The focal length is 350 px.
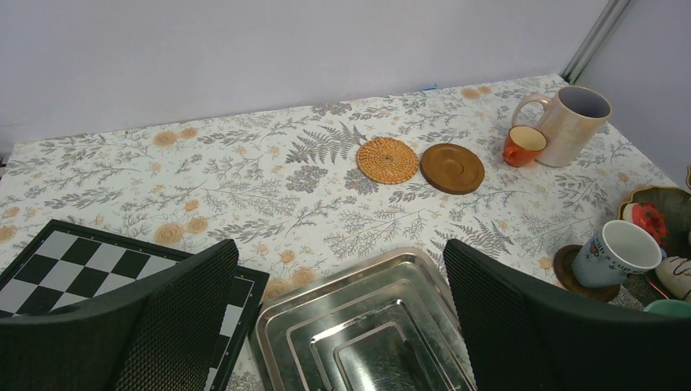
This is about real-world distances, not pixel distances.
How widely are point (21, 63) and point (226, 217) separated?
0.354m

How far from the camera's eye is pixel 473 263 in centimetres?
11.8

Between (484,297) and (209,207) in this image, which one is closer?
(484,297)

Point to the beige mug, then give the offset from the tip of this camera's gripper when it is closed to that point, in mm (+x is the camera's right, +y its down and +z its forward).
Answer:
(570,122), offset (359, -141, 404)

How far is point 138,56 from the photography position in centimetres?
52.5

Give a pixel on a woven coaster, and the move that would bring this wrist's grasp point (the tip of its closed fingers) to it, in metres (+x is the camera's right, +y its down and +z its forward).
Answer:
[386, 159], offset (0.071, -0.088, 0.460)

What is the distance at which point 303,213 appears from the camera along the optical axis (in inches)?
20.99

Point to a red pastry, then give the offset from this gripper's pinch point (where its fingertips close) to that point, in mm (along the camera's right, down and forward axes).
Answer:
(649, 218), offset (441, 9, 353)

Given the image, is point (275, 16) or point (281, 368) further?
point (275, 16)

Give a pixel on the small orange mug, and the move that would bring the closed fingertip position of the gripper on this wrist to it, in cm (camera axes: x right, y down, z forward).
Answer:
[521,145], offset (29.8, -11.0, 44.1)

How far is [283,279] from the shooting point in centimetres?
46.7

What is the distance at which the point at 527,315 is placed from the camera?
8.4 centimetres

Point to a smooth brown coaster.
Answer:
(452, 168)

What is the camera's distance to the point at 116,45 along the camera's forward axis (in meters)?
0.504

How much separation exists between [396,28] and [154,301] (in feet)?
2.102

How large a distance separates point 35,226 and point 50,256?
0.084 metres

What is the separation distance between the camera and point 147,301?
0.080 m

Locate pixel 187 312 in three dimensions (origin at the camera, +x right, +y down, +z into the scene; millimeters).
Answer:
(-45, 32, 98)

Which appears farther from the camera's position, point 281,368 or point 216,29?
point 216,29

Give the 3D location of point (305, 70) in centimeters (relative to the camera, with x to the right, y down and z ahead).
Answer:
(-7.6, -23.2, 62.9)

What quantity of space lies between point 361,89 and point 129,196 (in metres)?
0.454

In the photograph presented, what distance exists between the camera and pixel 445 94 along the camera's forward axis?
2.434 feet
